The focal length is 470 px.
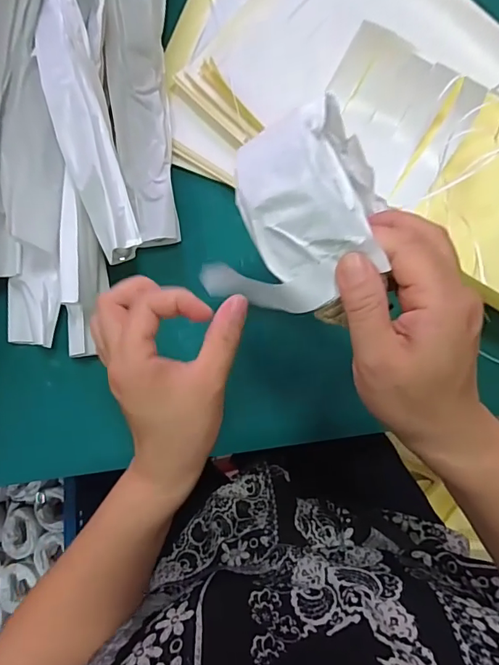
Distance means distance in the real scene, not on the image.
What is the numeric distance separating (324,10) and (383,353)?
358 millimetres

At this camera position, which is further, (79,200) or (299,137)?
(79,200)

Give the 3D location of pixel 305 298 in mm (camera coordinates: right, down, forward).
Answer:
(27, -16, 261)

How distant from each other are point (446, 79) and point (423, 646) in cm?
39.7

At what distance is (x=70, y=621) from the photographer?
27.0 centimetres

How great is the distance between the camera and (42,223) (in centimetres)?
36.2

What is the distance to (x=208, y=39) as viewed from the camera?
46.0 cm

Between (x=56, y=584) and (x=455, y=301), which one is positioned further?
(x=56, y=584)

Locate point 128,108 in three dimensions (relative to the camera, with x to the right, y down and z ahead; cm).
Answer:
(-10.8, -18.8, 42.1)

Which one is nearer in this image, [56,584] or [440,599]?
[440,599]

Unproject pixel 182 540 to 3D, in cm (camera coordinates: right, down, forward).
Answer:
(-6.9, 21.3, 44.5)

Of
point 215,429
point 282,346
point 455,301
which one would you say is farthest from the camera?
point 282,346

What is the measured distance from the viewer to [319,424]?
1.286 ft

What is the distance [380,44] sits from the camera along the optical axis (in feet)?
1.397

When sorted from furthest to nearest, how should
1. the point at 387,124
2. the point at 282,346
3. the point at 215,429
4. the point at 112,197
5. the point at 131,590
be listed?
1. the point at 387,124
2. the point at 282,346
3. the point at 112,197
4. the point at 131,590
5. the point at 215,429

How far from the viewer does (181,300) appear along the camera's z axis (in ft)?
0.868

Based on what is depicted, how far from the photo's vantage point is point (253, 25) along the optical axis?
0.462m

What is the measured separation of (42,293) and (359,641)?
336 millimetres

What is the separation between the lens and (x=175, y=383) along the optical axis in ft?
0.837

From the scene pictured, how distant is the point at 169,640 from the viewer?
227 millimetres

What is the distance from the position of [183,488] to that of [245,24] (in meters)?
0.413

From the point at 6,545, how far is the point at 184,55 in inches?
38.30

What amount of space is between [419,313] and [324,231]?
0.060 metres
